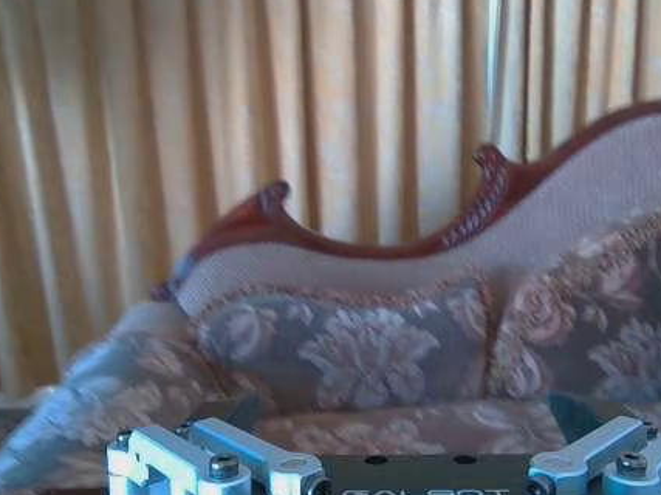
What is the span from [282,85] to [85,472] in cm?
147.8

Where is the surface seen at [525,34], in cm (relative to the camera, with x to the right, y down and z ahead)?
(66.4, -72.5, 204.2)

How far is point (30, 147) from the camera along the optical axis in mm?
2094

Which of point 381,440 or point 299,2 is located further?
point 299,2

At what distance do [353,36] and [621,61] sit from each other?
3.119 feet

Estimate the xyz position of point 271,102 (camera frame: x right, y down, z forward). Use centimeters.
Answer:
(-19.6, -48.8, 209.1)

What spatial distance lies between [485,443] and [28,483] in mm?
799

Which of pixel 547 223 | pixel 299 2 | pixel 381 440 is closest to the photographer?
pixel 381 440

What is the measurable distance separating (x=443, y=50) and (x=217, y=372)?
1302 mm

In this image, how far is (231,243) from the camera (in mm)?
1620

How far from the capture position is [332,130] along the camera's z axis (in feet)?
6.88

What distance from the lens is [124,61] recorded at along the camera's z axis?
81.09 inches

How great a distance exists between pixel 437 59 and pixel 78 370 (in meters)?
1.46

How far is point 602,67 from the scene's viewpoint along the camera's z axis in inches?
82.78

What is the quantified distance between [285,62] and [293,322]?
3.375ft

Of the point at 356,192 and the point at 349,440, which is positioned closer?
the point at 349,440

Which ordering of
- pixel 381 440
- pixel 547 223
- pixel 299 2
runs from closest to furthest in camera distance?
1. pixel 381 440
2. pixel 547 223
3. pixel 299 2

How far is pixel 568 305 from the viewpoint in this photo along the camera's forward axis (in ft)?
4.48

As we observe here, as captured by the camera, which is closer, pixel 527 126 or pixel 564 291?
pixel 564 291

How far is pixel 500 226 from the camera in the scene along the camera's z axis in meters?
1.63

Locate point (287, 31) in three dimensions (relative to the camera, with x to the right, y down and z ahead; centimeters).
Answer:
(-14.0, -70.9, 203.1)

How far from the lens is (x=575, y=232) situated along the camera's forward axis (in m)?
1.53

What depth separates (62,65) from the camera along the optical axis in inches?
80.85
